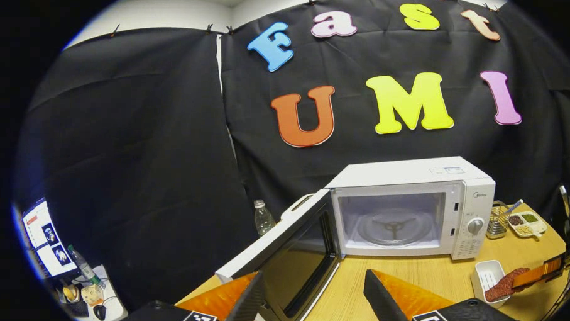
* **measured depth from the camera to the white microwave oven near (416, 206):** 50.9 cm
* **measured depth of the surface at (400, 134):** 70.8 cm
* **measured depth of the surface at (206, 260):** 86.1 cm
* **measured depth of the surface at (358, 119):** 78.1 cm
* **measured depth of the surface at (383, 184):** 38.6 cm
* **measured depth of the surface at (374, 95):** 74.0 cm
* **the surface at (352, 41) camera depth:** 73.9 cm
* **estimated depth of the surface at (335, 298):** 32.6 cm
